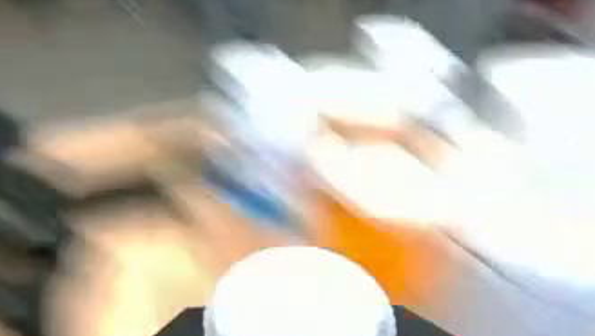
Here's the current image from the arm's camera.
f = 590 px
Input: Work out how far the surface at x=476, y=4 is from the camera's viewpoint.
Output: 341.1cm.
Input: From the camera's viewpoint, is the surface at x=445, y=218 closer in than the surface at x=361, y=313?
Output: No.
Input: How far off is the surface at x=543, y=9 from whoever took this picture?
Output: 351.9cm.
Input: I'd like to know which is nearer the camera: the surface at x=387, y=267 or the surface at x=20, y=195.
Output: The surface at x=20, y=195.
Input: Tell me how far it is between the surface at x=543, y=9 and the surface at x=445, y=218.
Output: 362.4cm.
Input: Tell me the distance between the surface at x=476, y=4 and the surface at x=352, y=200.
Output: 340.0cm.
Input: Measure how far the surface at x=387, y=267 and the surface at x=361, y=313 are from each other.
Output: 17.0cm.
